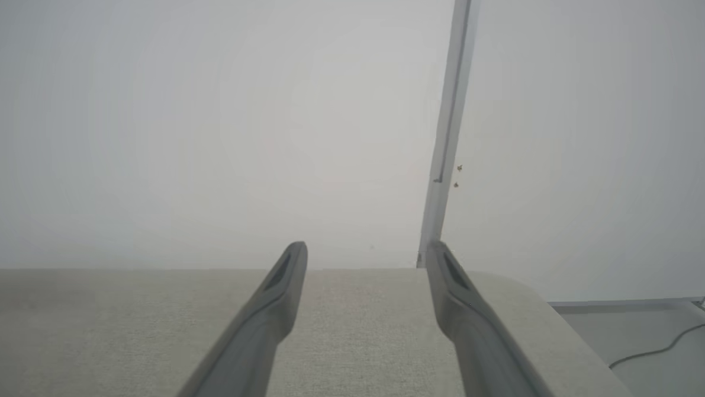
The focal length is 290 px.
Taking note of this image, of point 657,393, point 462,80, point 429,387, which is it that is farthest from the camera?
point 657,393

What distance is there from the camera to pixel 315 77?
1.593 feet

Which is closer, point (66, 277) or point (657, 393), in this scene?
point (66, 277)

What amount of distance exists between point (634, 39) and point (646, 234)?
0.487 m

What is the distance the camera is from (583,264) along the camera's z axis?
722mm

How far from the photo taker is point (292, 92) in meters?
0.491

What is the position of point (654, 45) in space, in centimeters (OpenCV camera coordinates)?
(58.8, -29.8, 52.1)

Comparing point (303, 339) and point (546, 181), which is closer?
point (303, 339)

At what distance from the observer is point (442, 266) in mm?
89

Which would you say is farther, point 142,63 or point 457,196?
point 457,196

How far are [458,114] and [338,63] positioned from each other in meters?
0.238

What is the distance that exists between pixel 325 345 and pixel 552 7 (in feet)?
2.109

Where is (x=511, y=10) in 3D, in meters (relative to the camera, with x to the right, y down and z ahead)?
(0.271, -0.321, 0.483)

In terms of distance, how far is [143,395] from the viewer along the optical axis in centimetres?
25.0

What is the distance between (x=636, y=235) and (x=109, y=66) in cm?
117.1

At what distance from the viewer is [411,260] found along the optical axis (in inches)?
25.48

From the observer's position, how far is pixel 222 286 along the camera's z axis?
0.400 metres

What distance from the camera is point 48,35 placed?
1.392 feet

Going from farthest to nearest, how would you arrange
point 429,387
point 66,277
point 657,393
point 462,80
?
point 657,393 > point 462,80 > point 66,277 > point 429,387

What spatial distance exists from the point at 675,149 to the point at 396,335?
786 mm

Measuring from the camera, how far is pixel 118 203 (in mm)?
529

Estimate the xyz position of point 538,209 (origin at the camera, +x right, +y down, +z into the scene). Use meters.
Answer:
(0.418, 0.025, 0.643)

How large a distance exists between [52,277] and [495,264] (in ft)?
2.704
